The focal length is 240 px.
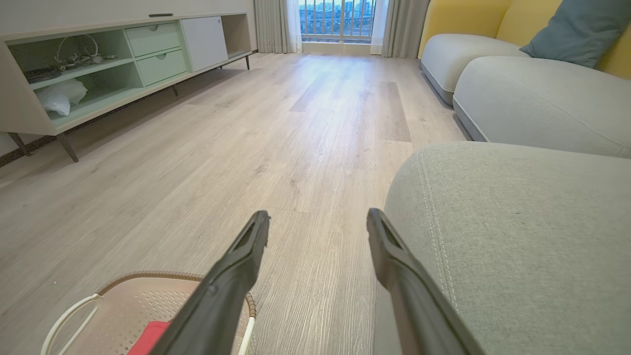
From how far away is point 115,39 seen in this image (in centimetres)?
117.5

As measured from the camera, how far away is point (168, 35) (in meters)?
1.421

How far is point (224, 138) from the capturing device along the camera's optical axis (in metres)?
1.237

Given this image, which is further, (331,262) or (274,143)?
(274,143)

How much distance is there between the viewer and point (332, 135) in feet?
4.136

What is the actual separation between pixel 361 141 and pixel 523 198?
3.083ft

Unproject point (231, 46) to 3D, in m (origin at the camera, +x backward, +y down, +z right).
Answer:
(-2.251, -1.208, -0.769)

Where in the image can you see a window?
(337, 17)

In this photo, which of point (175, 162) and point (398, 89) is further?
point (398, 89)

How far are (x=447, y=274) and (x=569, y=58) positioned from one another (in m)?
1.579

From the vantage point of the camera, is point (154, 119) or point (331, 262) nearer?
point (331, 262)

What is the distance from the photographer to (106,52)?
1.216m

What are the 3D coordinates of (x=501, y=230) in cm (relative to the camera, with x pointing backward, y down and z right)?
(-25.1, 5.5, 19.3)

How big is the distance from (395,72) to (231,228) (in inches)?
90.25

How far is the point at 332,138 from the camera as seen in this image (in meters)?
1.232

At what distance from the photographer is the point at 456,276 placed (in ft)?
0.738

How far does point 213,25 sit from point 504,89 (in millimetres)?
1872

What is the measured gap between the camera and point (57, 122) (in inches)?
37.33
